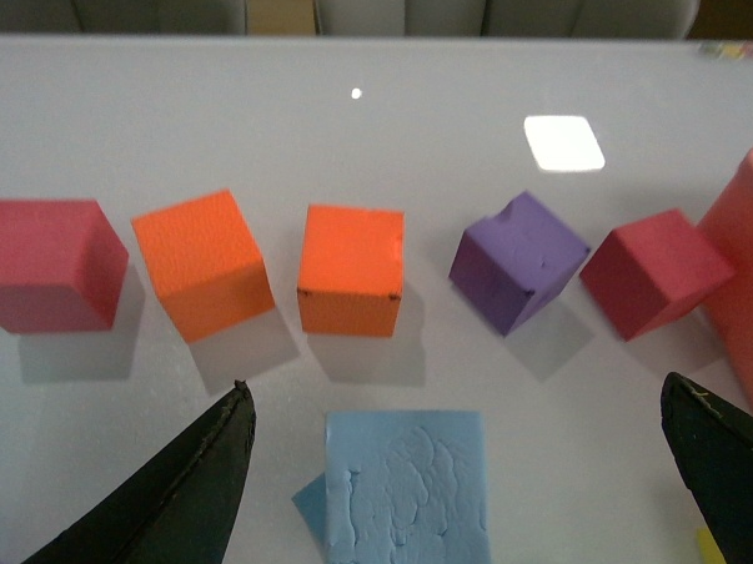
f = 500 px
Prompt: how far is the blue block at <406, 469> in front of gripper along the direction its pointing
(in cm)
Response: 3.9 centimetres

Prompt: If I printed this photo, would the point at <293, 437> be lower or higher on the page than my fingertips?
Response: lower

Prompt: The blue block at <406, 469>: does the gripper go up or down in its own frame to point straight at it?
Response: down

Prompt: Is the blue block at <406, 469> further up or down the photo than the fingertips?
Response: down

